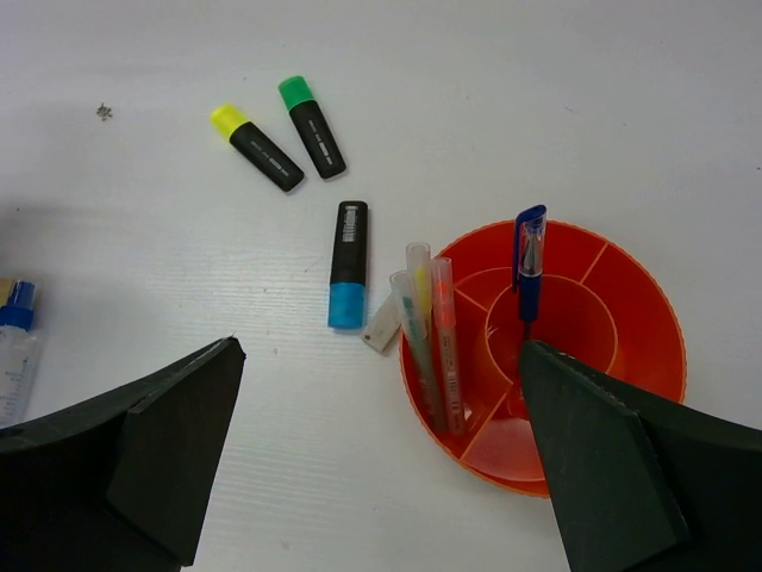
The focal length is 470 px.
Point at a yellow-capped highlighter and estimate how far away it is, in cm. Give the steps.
Location: (244, 136)
Endpoints: (246, 158), (267, 135)
Size in pixels = √((267 − 246)² + (158 − 135)²) = 31 px
True size ≈ 2.7 cm
Depth = focal length × true size ÷ size in pixels = 470 × 2.7 ÷ 31 = 40.9 cm
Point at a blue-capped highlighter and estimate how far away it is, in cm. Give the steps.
Location: (350, 241)
Endpoints: (333, 264), (366, 266)
Size in pixels = √((366 − 333)² + (266 − 264)²) = 33 px
True size ≈ 2.5 cm
Depth = focal length × true size ÷ size in pixels = 470 × 2.5 ÷ 33 = 35.6 cm
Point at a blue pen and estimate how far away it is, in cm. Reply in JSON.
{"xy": [530, 221], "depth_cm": 20.2}
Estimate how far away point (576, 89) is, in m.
0.410
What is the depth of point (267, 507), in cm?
31.8
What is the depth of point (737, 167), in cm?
37.3
